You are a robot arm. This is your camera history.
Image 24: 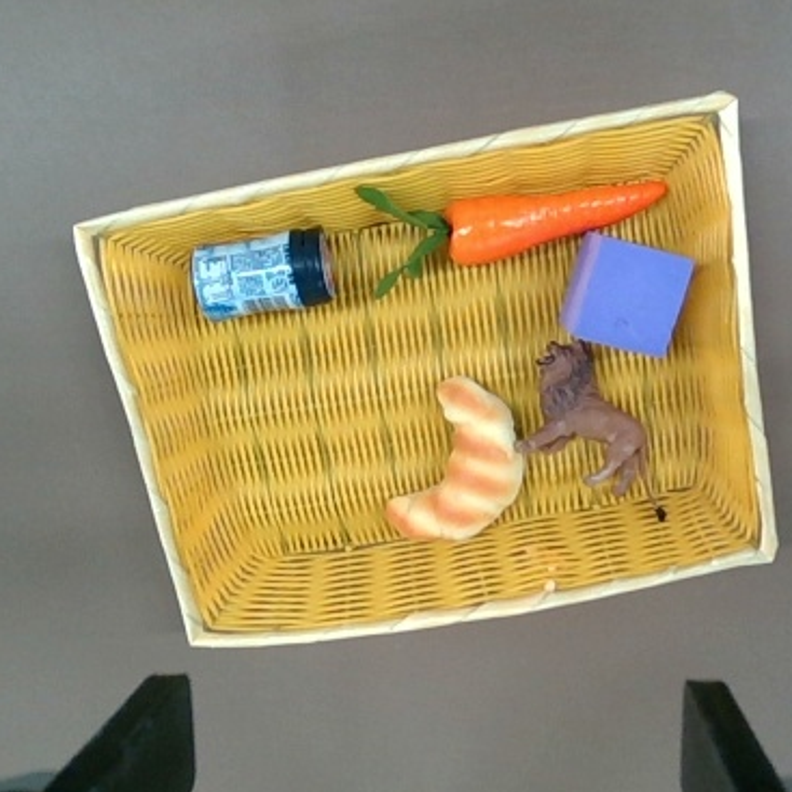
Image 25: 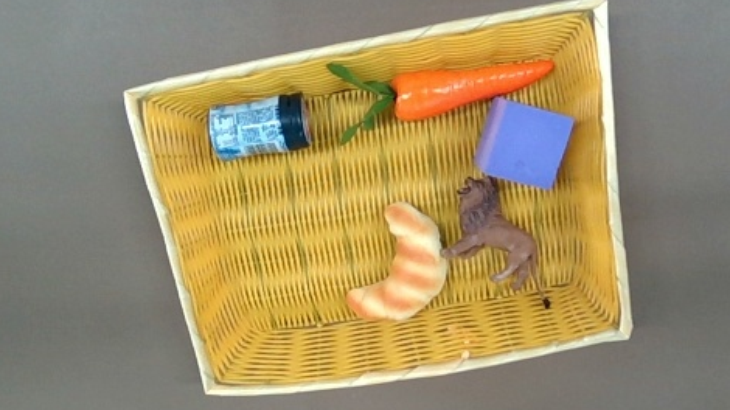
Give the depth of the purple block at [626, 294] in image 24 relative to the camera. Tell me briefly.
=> The camera is 49.6 centimeters from the purple block at [626, 294] in image 24.
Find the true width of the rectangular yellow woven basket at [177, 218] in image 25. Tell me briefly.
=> The rectangular yellow woven basket at [177, 218] in image 25: about 38.3 centimeters.
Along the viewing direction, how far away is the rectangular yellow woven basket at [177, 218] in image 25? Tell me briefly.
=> That's 51.9 centimeters.
